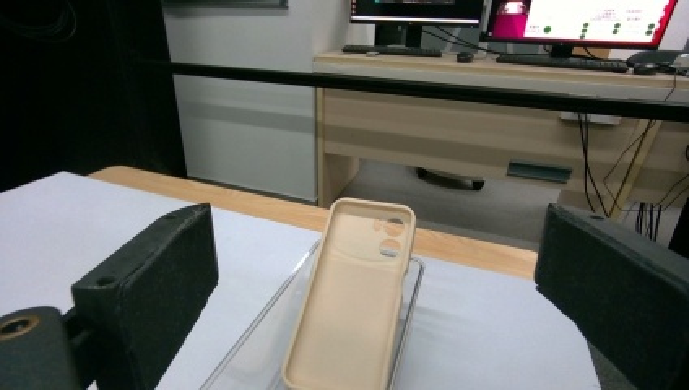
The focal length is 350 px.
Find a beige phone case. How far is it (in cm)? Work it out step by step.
Location: (343, 338)
Endpoints: (309, 290), (399, 306)
Size in the image = sqrt((399 - 309)^2 + (306 - 290)^2) = 91 px
Physical size ≈ 7.5 cm
Distance = focal length * physical size / size in the image = 350 * 7.5 / 91 = 28.8 cm
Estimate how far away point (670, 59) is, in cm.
130.6
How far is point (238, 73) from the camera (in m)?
1.235
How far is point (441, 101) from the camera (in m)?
1.342
